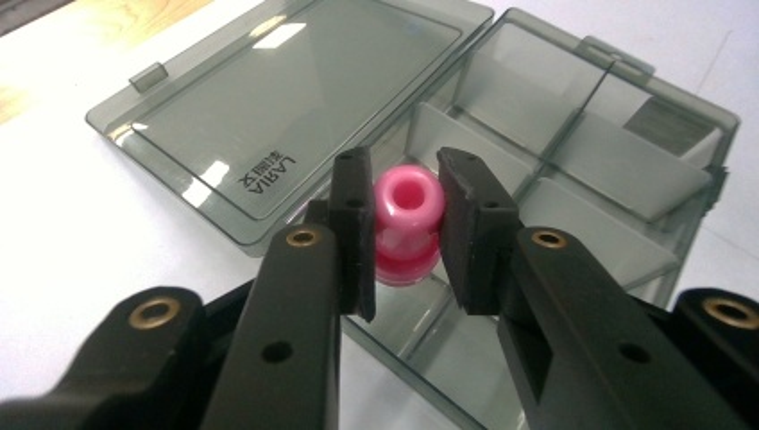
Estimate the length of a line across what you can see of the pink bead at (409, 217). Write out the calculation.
Physical size ≈ 3.6 cm
Opposite edges: (409, 165), (409, 283)
Size in pixels = 283 − 165 = 118 px
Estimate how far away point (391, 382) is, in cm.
16.2
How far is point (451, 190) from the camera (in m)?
0.10
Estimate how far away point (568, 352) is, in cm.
5.7
